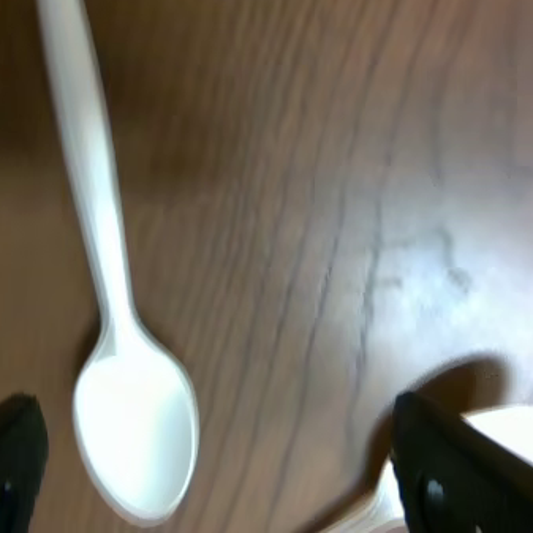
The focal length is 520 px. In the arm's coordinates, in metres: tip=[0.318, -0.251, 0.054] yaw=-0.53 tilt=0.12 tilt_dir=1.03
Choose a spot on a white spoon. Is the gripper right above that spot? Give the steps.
White spoon: at (527, 430)
Where the gripper would land: (209, 296)
Gap right in the picture: about 0.107 m
Gap up in the picture: about -0.048 m
Picture right, in the arm's axes = (cos(yaw), sin(yaw)) = (cos(-0.53), sin(-0.53)) = (0.863, -0.506)
Picture up, in the arm's axes = (-sin(yaw), cos(yaw)) = (0.506, 0.863)
Move = gap right * picture right + gap up * picture up = 0.107 * (0.863, -0.506) + (-0.048) * (0.506, 0.863) = (0.068, -0.096) m
Goal = tip + move = (0.318, -0.251) + (0.068, -0.096) = (0.386, -0.347) m
Length of the move = sqrt(0.068^2 + (-0.096)^2) = 0.118 m
Lined up (within 0.02 m)? 0.118 >= 0.02, so no
